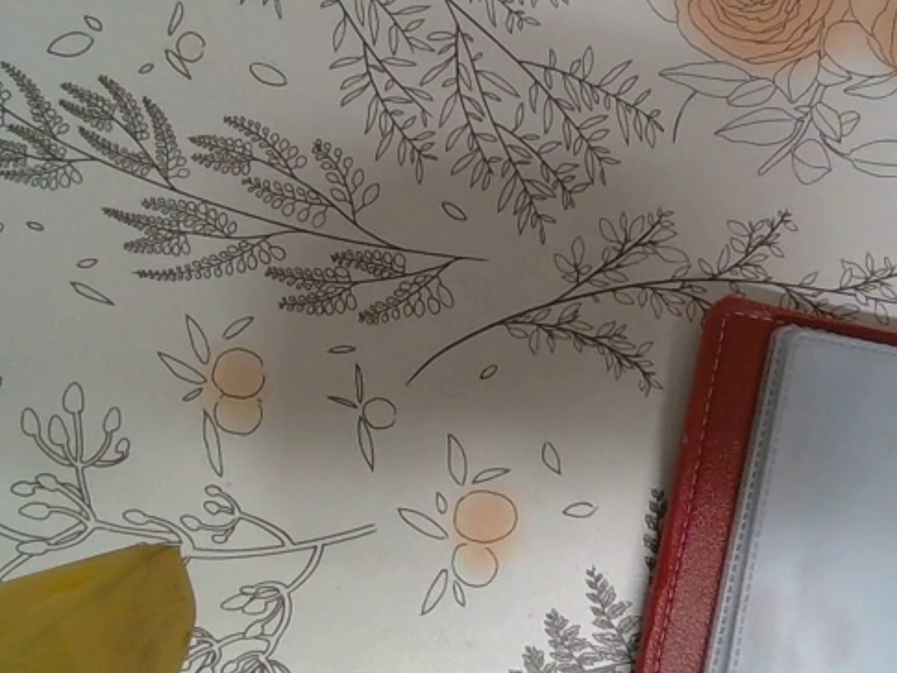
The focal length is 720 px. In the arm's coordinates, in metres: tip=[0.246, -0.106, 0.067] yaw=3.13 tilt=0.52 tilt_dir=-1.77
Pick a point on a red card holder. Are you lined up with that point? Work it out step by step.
Red card holder: at (738, 328)
Where the gripper would land: (516, 490)
Error right in the picture ≈ 0.045 m
Error up in the picture ≈ 0.033 m
Picture right, in the arm's axes = (cos(yaw), sin(yaw)) = (cos(3.13), sin(3.13)) = (-1.000, 0.012)
Picture up, in the arm's axes = (-sin(yaw), cos(yaw)) = (-0.012, -1.000)
Move = error right × picture right + error up × picture up = 0.045 × (-1.000, 0.012) + 0.033 × (-0.012, -1.000) = (-0.045, -0.032) m
Target = tip + move = (0.246, -0.106) + (-0.045, -0.032) = (0.201, -0.138) m
Length of the move = √((-0.045)² + (-0.032)²) = 0.055 m
Lined up (within 0.02 m)? 0.055 ≥ 0.02, so no
